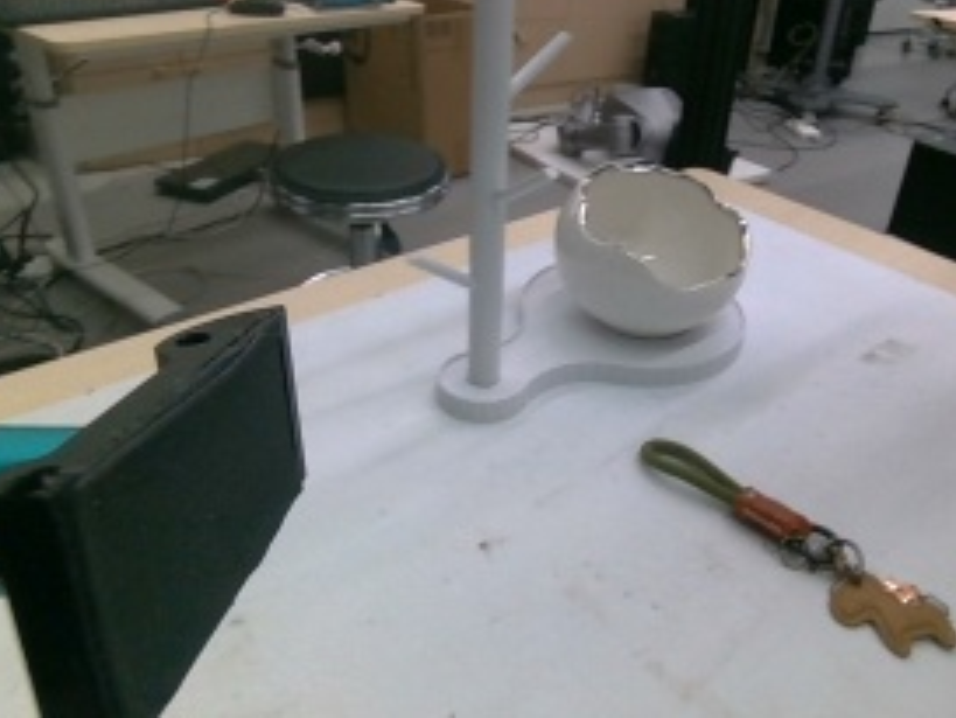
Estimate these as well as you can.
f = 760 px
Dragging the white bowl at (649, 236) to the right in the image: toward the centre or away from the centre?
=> away from the centre
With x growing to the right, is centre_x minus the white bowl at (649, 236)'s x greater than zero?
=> no
